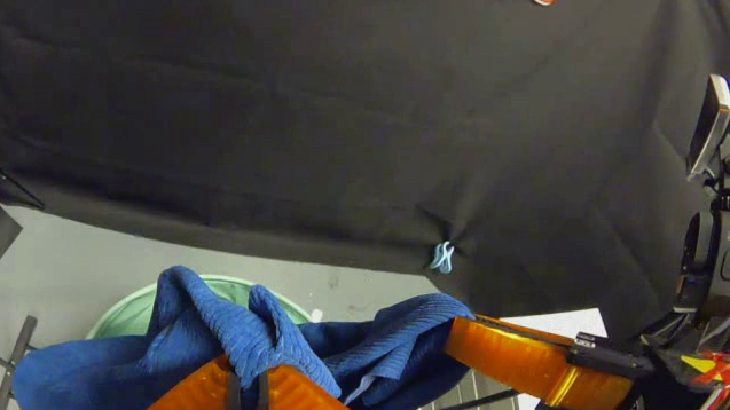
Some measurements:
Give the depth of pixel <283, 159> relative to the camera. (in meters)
0.734
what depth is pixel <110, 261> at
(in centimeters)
69.7
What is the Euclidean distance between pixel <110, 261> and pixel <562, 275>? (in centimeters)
130.7
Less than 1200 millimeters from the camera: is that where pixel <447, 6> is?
yes
